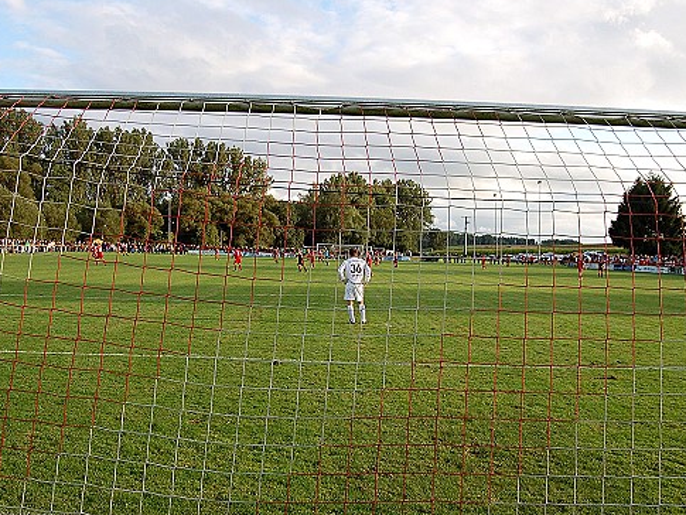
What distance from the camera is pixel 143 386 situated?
6.62 meters

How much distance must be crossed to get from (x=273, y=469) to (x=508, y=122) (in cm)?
275

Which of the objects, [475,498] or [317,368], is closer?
[475,498]

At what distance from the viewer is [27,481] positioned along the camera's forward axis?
4077 millimetres

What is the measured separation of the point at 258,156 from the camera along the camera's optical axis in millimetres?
3910

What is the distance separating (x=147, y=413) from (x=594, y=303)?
14448 millimetres

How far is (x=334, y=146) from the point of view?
394 cm

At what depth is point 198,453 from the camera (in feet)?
15.5

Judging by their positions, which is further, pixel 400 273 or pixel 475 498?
pixel 400 273

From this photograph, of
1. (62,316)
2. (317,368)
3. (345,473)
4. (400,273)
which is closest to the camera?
(345,473)

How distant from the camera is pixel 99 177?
4.38m

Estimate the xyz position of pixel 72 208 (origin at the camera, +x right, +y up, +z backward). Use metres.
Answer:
(-2.03, 0.37, -4.88)

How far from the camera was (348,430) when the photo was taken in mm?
5340

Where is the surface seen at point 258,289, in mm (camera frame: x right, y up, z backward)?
(-2411, -904, -18516)

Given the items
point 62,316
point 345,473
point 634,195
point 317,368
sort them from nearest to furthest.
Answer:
1. point 634,195
2. point 345,473
3. point 317,368
4. point 62,316

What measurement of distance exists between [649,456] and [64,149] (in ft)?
15.2

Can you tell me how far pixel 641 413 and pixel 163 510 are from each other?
4648 millimetres

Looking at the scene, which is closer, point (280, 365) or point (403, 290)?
point (280, 365)

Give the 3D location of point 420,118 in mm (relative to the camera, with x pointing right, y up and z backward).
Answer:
(475, 852, -4005)

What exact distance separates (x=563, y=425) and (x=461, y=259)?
1.90m

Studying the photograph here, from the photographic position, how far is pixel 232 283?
71.9 ft

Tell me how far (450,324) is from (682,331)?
480 centimetres

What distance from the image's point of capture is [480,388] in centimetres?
719
